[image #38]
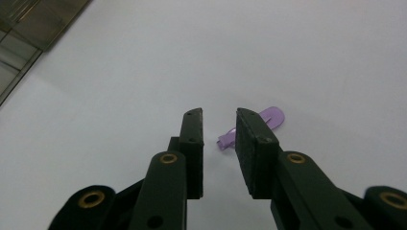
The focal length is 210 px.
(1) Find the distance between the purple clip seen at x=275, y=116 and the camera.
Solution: 15.4cm.
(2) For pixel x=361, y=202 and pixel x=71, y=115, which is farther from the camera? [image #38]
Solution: Pixel x=71, y=115.
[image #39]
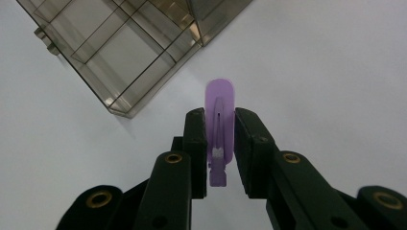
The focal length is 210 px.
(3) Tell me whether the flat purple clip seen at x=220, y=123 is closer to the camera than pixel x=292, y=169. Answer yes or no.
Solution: No.
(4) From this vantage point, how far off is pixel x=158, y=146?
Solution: 17.8cm.
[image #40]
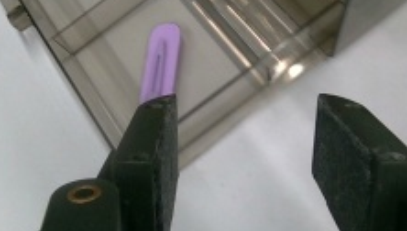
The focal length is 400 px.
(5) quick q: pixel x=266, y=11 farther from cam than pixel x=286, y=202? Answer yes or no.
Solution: Yes.
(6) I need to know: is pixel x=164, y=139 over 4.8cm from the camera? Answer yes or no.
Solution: Yes.
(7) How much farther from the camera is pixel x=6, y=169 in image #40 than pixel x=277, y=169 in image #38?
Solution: 10.9cm.
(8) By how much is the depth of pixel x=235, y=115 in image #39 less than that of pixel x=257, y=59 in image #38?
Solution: 7.9cm.
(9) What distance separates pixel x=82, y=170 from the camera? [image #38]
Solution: 16.0cm.
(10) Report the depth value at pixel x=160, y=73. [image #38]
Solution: 17.9cm.
